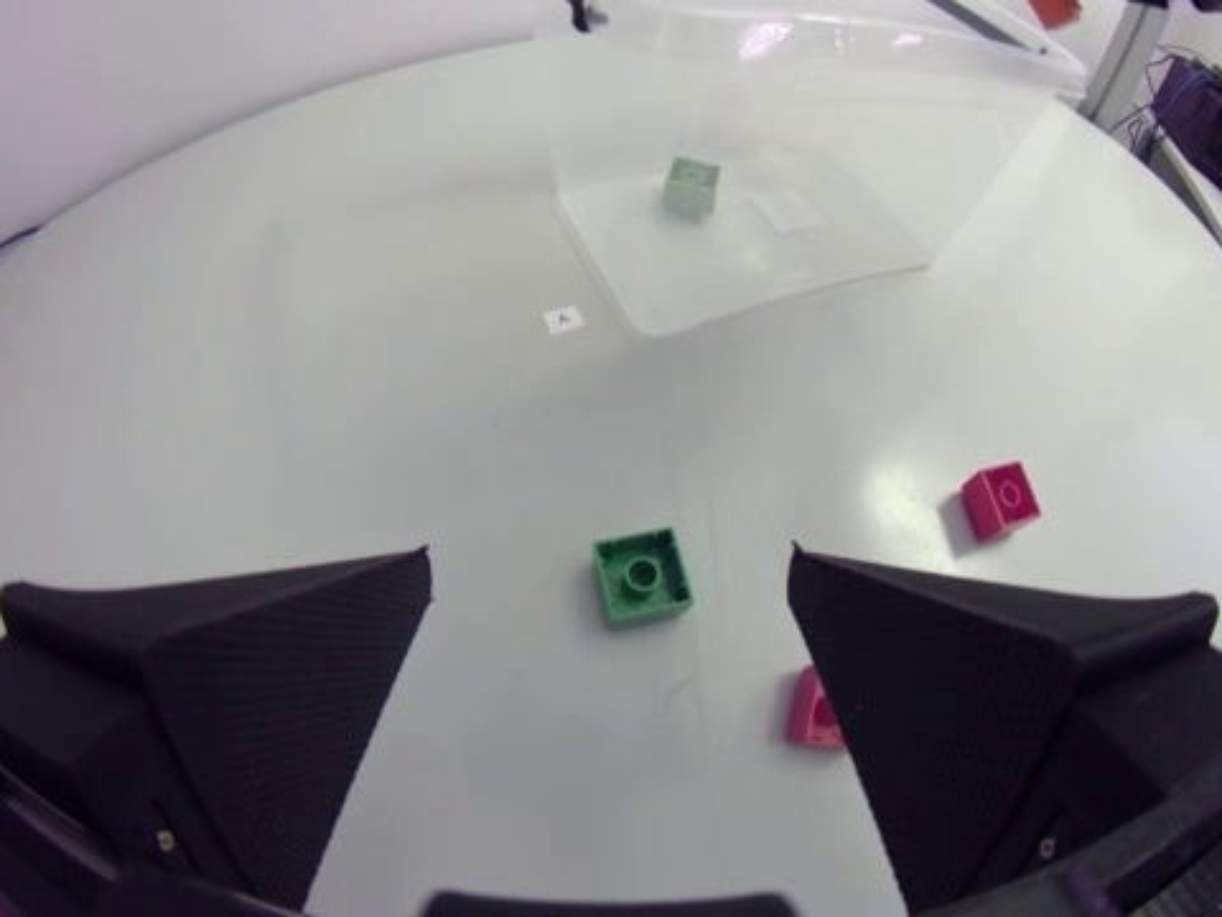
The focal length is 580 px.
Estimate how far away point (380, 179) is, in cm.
36.0
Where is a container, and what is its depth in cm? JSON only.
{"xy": [854, 110], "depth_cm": 18.4}
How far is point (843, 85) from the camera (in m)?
0.168
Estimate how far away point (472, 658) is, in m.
0.209
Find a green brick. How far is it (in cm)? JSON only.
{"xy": [645, 589], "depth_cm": 20.5}
